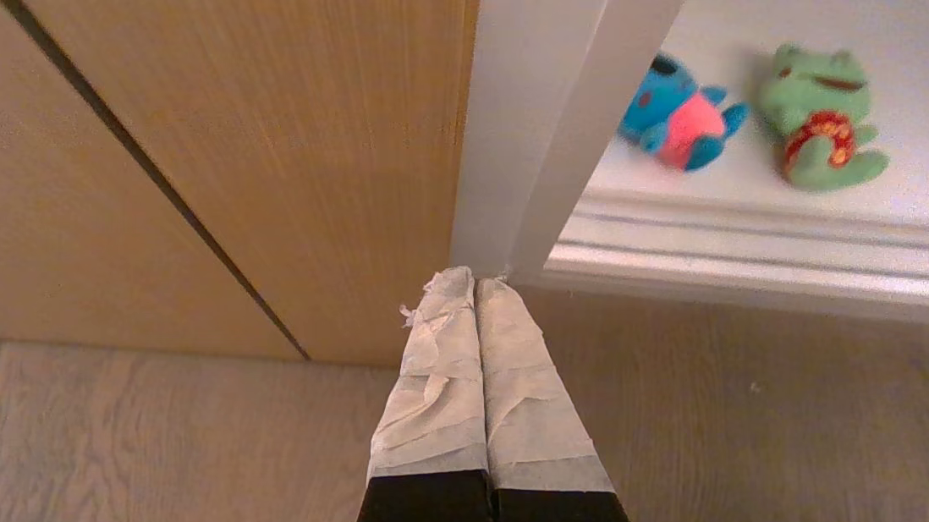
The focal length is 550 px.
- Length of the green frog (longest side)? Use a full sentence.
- The maximum extent of the green frog is roughly 169 millimetres.
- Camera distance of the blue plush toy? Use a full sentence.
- The camera sees the blue plush toy at a depth of 622 millimetres.
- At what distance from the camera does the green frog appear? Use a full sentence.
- The distance from the camera to the green frog is 624 millimetres.
